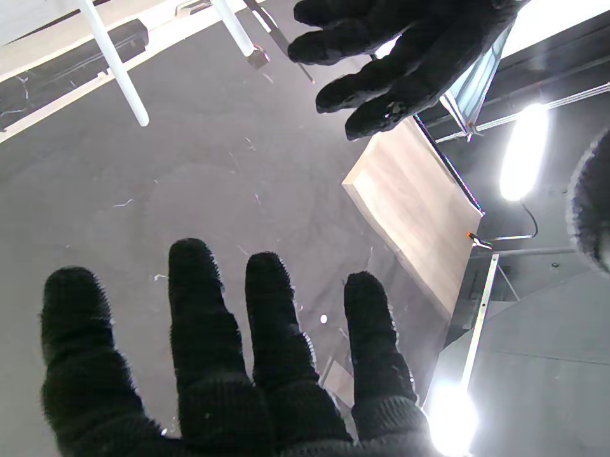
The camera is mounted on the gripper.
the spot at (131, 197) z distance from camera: 0.54 m.
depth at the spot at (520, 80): 4.41 m.
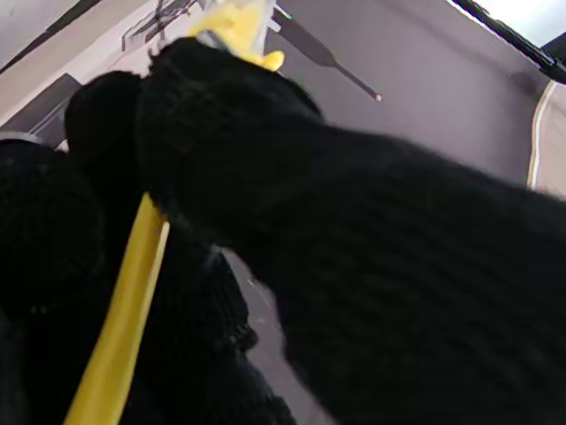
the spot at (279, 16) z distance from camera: 0.81 m.
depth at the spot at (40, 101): 0.54 m.
